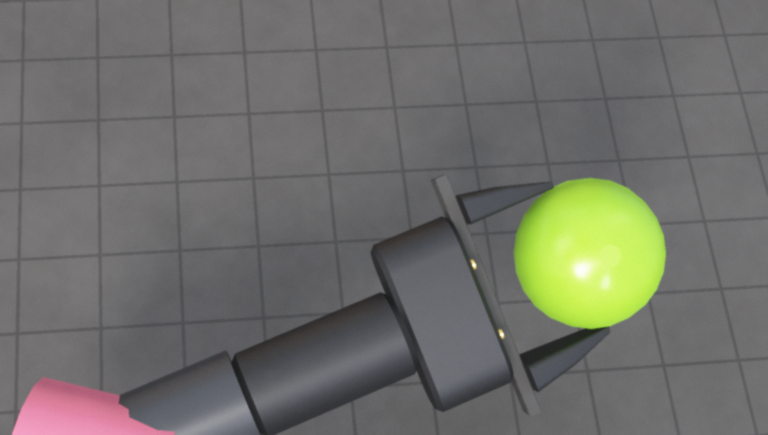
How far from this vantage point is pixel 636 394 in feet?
2.359

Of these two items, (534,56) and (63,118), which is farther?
(534,56)

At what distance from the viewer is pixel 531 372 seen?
580mm

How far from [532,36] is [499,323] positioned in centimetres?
29.1

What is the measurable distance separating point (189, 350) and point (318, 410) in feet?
0.509

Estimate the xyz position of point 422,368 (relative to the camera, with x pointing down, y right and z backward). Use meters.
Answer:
(0.067, 0.017, -0.577)

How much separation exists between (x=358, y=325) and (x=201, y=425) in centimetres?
8.0

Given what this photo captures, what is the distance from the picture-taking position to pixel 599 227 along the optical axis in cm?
56.5

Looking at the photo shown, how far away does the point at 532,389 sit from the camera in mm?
591

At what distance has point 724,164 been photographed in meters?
0.794

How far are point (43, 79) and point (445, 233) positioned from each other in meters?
0.317

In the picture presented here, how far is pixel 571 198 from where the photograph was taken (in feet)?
1.884

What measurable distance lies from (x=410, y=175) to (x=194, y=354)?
0.168 m

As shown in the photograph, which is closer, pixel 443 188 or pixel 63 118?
pixel 443 188

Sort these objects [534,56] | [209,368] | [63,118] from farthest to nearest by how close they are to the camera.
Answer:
1. [534,56]
2. [63,118]
3. [209,368]

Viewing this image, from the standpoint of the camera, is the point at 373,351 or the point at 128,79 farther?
the point at 128,79

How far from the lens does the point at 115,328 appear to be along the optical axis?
2.322ft

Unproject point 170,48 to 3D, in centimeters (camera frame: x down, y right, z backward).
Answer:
(-10.4, -13.1, -79.5)

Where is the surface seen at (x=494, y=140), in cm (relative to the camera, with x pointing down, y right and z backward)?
(-4.7, 6.7, -78.7)

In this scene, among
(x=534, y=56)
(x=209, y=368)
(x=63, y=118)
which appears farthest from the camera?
(x=534, y=56)

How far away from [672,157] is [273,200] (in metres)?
0.246

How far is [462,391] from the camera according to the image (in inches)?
22.82

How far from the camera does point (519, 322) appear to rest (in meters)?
0.733
